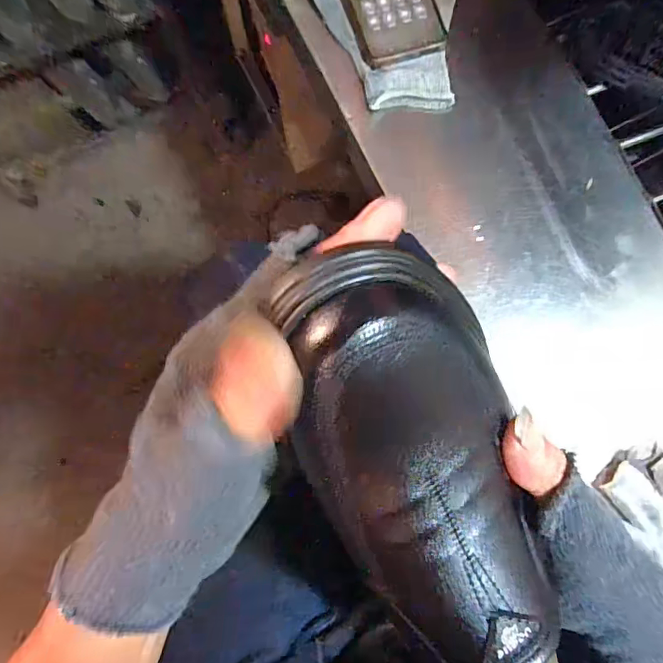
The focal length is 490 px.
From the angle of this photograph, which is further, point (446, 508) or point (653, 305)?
point (653, 305)

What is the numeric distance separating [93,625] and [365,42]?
0.48m

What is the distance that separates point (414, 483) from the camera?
17.9cm

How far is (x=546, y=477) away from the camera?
0.20 m

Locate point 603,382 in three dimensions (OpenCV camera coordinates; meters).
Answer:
(0.243, 0.047, 0.419)

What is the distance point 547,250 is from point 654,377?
0.484ft

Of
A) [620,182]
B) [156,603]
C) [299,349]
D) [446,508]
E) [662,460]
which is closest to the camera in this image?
[299,349]

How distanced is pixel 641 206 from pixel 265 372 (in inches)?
17.75

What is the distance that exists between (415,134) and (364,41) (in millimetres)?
244

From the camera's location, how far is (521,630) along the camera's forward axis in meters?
0.18

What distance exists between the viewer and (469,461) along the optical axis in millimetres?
187

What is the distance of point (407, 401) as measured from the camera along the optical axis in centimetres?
18.1

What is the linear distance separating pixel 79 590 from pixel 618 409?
0.41 m

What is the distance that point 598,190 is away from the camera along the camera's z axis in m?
0.45

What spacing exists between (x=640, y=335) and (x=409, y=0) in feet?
1.21

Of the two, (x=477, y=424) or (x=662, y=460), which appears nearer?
(x=477, y=424)

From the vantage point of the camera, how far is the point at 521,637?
0.18 metres

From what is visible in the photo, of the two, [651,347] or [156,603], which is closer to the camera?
[156,603]

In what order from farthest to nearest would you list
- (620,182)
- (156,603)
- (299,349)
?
(620,182) > (156,603) > (299,349)

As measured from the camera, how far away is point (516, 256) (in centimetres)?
45.0

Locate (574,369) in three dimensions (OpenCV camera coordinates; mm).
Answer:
(222, 36, 429)

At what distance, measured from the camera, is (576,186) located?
17.54 inches

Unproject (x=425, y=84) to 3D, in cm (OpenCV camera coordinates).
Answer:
(8.7, -22.0, 46.1)
